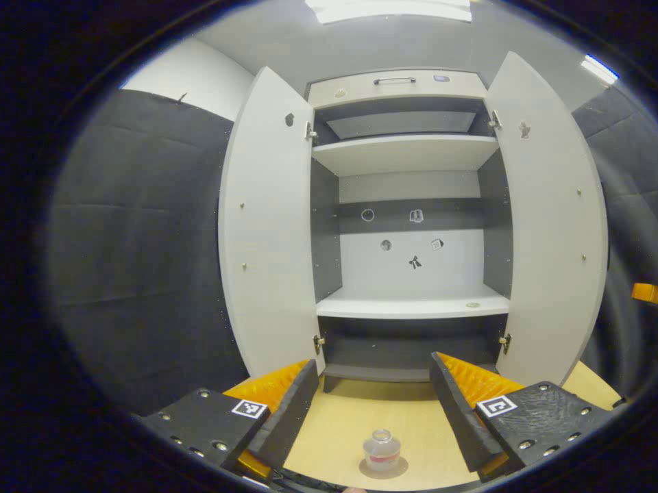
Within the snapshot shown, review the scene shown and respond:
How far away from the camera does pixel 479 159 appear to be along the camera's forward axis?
0.493m

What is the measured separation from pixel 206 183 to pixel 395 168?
95.4 cm

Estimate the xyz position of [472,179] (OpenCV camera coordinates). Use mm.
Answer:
(487, -276, 608)

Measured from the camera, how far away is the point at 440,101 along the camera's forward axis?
423 millimetres

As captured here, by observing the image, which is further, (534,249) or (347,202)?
(347,202)

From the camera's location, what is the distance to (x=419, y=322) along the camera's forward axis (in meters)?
0.676

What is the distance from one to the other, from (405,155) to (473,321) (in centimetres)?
67.0

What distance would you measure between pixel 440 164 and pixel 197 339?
129.4 cm

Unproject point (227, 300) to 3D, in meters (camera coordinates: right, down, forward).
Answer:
(-0.151, 0.088, 0.289)

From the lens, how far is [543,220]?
0.235 meters

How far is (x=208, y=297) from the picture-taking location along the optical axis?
937mm

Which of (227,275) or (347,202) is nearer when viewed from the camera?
(227,275)

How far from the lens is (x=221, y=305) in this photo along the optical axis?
98.7 cm

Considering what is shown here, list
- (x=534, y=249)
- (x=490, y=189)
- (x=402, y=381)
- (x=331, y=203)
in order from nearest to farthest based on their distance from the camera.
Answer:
(x=534, y=249)
(x=402, y=381)
(x=490, y=189)
(x=331, y=203)

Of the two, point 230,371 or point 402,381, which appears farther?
point 230,371

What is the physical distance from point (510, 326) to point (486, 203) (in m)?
0.442

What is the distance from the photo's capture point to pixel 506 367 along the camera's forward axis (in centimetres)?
30.6

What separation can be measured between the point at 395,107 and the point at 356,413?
1.005 meters

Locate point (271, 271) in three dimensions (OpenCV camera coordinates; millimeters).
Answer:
(-104, 50, 381)

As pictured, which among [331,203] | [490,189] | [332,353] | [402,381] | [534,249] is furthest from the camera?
[331,203]

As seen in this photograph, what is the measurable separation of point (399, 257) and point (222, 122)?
138.1 cm

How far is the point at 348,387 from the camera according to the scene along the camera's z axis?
57.7 cm

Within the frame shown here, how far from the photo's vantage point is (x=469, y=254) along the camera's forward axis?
63.4 centimetres
